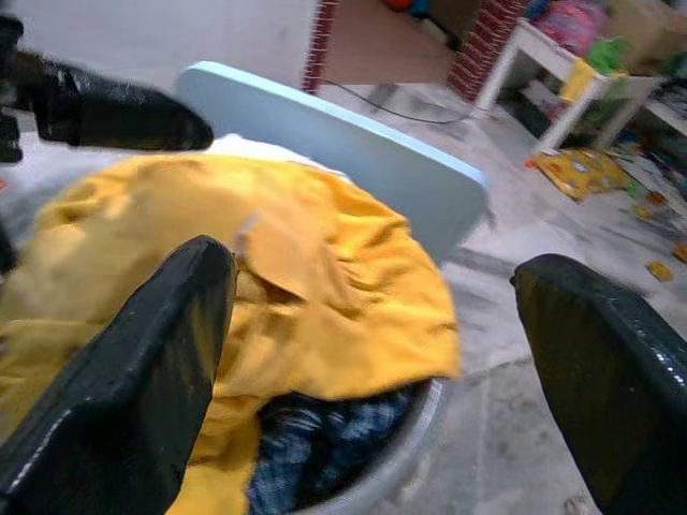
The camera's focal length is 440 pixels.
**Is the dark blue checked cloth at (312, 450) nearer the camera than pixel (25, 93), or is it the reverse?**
Pixel (25, 93).

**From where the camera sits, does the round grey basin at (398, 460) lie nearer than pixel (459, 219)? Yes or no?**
Yes.

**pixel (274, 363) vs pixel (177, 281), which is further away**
Pixel (274, 363).

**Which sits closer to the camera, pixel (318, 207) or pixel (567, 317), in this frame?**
Pixel (567, 317).

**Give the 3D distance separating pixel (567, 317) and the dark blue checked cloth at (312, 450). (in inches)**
11.2 inches.

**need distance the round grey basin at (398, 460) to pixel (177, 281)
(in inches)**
11.4 inches.

